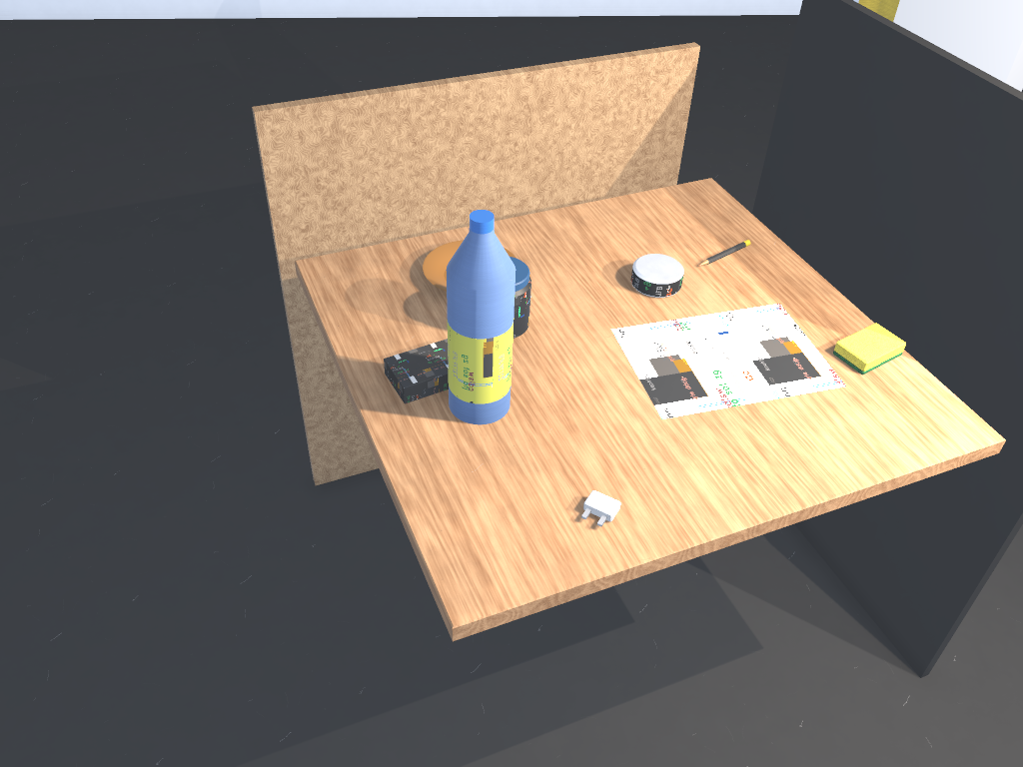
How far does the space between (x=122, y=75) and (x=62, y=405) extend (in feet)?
6.421

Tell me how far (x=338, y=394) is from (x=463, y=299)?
2.923 feet

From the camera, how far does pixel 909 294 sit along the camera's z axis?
1.593 metres

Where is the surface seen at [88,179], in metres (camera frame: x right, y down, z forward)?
(-1.417, -0.684, 3.105)

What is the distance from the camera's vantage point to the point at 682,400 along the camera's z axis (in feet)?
4.418

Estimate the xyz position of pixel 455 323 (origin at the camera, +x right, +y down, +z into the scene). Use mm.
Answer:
(-73, -78, 1193)

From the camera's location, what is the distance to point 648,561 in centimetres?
113.2

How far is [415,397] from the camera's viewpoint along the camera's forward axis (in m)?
1.325

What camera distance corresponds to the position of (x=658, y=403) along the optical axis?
4.397 feet

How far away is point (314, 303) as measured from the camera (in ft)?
4.893

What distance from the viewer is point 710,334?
4.804ft

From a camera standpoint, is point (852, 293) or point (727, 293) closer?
point (727, 293)

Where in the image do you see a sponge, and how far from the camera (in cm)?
[869, 349], 141.0 cm

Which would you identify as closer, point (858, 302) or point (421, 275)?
point (421, 275)

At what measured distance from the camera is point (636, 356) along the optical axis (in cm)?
141.8

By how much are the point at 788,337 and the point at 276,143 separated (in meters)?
0.905

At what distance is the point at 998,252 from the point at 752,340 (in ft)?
1.261

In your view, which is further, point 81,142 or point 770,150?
point 81,142
